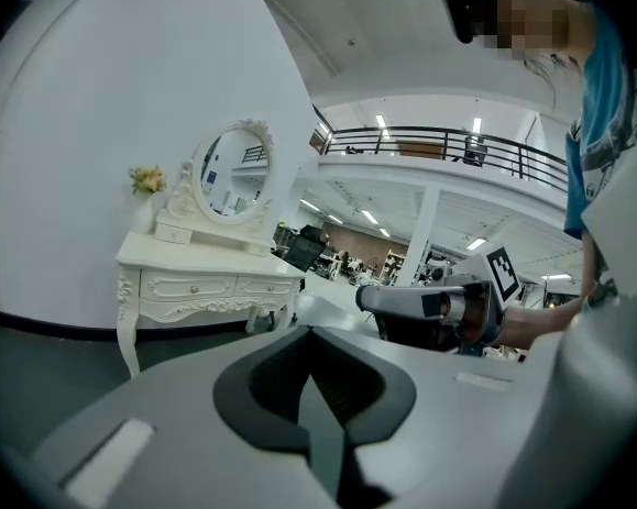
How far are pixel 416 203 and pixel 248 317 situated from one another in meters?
3.709

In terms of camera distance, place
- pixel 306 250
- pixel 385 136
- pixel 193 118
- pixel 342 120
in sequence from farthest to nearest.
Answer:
pixel 342 120
pixel 385 136
pixel 306 250
pixel 193 118

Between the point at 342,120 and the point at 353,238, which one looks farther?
the point at 353,238

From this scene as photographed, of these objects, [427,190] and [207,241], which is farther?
[427,190]

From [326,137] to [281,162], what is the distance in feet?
10.418

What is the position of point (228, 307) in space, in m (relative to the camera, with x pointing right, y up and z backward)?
(-0.433, -0.259, -0.728)

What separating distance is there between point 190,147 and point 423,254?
2794 millimetres

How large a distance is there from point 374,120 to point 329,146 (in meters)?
1.782

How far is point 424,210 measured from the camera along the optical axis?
7.609 ft

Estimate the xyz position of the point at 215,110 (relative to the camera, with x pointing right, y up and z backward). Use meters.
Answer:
(-0.554, 0.791, -0.639)

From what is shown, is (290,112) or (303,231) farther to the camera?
(303,231)

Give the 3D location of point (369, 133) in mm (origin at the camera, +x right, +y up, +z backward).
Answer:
(1142, 2634, -3121)

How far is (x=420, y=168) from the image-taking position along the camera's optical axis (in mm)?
2384

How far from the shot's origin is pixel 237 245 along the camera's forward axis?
0.999 meters

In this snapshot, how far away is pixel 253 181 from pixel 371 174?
2.588 meters

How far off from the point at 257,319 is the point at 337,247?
514.9cm

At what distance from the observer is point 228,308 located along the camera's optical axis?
72.9 centimetres

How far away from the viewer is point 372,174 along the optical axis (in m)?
2.904

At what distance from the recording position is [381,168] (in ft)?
9.238

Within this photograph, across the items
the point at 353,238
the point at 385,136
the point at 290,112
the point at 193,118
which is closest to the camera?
the point at 193,118

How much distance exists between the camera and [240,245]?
1.018 m

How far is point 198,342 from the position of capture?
1.006 metres

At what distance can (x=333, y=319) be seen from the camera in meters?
2.499
